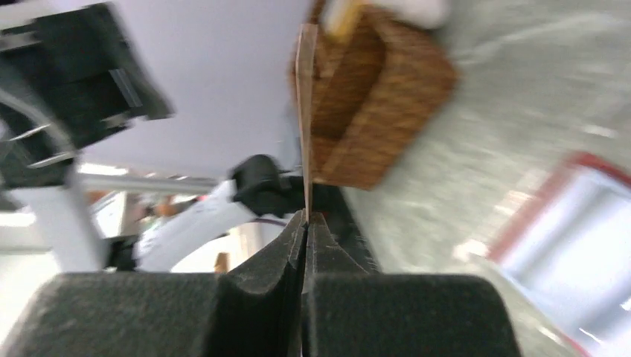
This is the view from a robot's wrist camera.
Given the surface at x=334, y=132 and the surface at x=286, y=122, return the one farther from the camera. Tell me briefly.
The surface at x=286, y=122, by depth.
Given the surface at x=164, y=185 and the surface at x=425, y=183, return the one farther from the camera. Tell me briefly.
The surface at x=164, y=185, by depth.
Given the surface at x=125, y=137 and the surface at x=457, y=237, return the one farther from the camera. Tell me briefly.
The surface at x=125, y=137, by depth.
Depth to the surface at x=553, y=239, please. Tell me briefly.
About 20.8 centimetres.
